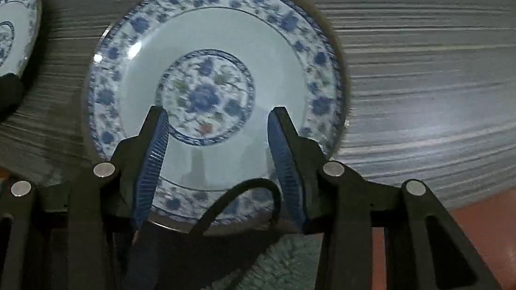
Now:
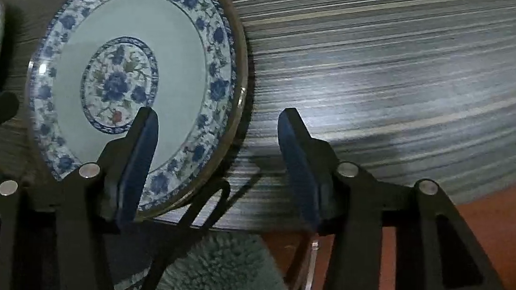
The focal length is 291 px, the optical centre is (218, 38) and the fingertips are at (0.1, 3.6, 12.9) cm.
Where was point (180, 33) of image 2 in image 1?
[277, 53]
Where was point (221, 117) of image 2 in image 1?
[328, 129]
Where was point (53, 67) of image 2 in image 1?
[117, 71]
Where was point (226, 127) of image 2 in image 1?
[336, 138]
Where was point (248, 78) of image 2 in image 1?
[351, 98]
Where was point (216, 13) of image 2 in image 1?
[318, 39]
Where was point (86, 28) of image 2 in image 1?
[162, 35]
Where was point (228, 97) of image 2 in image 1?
[334, 112]
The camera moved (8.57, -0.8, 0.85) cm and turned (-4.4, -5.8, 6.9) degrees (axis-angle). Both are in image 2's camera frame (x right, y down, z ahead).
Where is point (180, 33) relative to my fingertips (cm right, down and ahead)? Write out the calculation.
In image 1: (277, 53)
Lens distortion: small
With the camera's turn undone = (277, 53) rotated by (4.4, 5.8, -6.9) degrees = (308, 22)
Parallax in x = 308 − 180 = 128 px
Pixels from centre = 308 − 218 = 90 px
Depth = (focal length × move right − pixels from centre × move ahead) ÷ parallax = (291 × 8.57 − 90 × 0.85) ÷ 128 = (2493.87 − 76.5) ÷ 128 = 2417.37 ÷ 128 = 18.9 cm
Right of the camera = (x − centre x) × depth ÷ focal length = (180 − 218) × 18.9 ÷ 291 = -2.5 cm
Down from the camera = (y − centre y) × depth ÷ focal length = (33 − 38) × 18.9 ÷ 291 = -0.3 cm
Offset = (right, down, depth) − fingertips = (-2.5, -0.3, 18.9) − (0.1, 3.6, 12.9) = (-2.6, -3.9, 6.0) cm
Would the fingertips close on that exact spot? no
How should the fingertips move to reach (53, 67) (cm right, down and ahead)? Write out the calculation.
In image 1: (117, 71)
Lens distortion: too large to triangulate
Depth ≈ 21.5 cm
Right of the camera ≈ -13.9 cm
Down from the camera ≈ 2.4 cm
Offset = (right, down, depth) − fingertips = (-13.9, 2.4, 21.5) − (0.1, 3.6, 12.9) = (-14.0, -1.2, 8.6) cm
Would the fingertips close on that exact spot? no
